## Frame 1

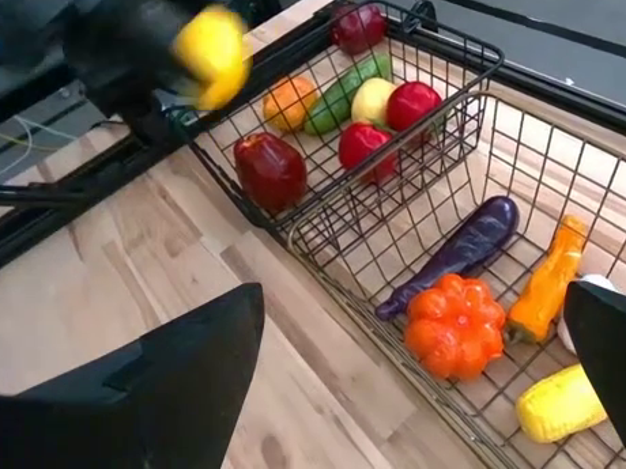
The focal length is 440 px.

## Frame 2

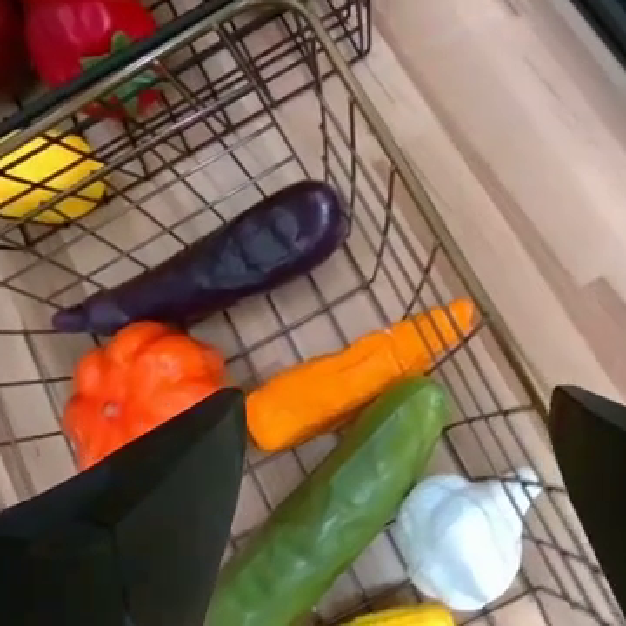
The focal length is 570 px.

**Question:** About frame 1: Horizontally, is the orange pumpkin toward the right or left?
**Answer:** right

